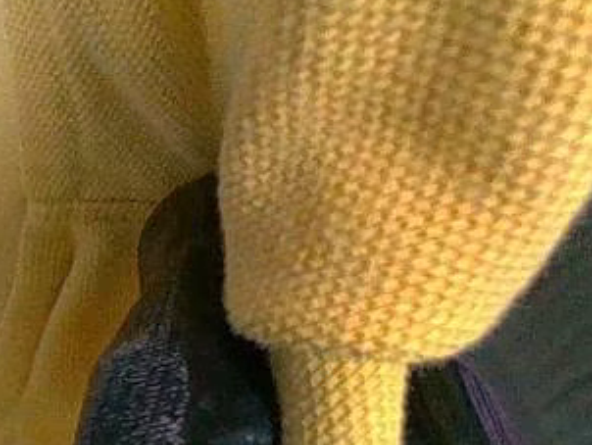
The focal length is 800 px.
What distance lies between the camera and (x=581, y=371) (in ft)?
2.031

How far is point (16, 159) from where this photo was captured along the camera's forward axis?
0.104m

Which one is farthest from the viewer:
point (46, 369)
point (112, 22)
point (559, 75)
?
point (46, 369)

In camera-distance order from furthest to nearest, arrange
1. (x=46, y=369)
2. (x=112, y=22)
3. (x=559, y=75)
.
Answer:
1. (x=46, y=369)
2. (x=112, y=22)
3. (x=559, y=75)

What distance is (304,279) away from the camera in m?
0.058

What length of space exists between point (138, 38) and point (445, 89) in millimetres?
35

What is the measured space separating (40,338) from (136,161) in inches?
1.41

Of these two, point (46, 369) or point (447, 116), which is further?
point (46, 369)

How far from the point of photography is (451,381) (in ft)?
0.216

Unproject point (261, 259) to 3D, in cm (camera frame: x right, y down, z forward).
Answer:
(-0.3, 0.3, 6.0)

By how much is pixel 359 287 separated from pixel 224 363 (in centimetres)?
1.3

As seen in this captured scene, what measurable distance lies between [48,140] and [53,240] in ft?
0.050

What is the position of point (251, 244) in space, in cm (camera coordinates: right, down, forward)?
(-0.4, 0.2, 6.0)

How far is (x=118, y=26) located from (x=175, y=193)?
0.058ft

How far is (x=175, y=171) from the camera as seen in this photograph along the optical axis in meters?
0.087

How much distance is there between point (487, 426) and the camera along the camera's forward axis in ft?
0.210

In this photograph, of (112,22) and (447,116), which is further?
(112,22)

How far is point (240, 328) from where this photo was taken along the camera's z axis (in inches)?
2.42

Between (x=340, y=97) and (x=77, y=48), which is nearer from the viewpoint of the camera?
(x=340, y=97)

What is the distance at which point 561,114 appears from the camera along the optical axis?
5.5cm

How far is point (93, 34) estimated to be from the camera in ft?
0.259

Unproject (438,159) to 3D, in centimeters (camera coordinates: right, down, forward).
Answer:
(0.9, -0.4, 5.6)
